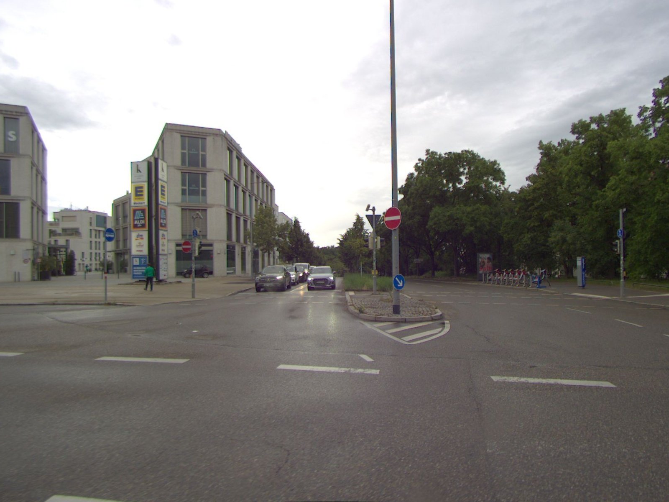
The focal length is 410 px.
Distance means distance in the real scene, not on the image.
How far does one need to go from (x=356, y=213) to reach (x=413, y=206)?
6.66m

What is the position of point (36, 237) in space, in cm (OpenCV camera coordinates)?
(-3430, -150, 4737)

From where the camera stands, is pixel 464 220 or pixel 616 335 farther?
pixel 464 220

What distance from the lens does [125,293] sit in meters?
20.9

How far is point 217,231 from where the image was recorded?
4760 centimetres

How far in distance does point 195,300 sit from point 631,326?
14.6 m

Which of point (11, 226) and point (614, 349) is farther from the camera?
point (11, 226)

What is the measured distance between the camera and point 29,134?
1745 inches

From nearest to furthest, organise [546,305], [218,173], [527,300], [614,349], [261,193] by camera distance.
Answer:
[614,349] < [546,305] < [527,300] < [218,173] < [261,193]

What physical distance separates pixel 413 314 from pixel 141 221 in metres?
29.2

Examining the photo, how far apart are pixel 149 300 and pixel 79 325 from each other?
7.65 metres

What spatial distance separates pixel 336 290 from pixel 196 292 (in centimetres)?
741

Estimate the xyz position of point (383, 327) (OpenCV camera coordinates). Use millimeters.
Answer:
(1108, 1655, 9247)

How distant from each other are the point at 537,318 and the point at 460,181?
108 feet

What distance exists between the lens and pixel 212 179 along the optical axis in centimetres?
4754

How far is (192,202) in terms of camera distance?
46.7 metres

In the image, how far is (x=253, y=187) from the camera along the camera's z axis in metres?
66.3

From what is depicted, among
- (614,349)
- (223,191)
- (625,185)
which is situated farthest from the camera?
(223,191)

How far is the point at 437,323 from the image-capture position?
971 cm

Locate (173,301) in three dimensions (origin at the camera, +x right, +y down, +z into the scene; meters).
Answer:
(-6.65, 2.01, 16.96)

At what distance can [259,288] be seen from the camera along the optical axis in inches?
972

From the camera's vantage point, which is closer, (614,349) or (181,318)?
(614,349)

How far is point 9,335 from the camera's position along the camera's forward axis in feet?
28.0
